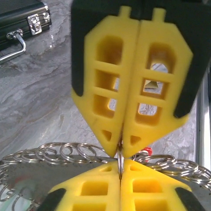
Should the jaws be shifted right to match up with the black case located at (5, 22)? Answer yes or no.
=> no
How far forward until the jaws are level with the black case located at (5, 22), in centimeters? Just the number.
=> 30
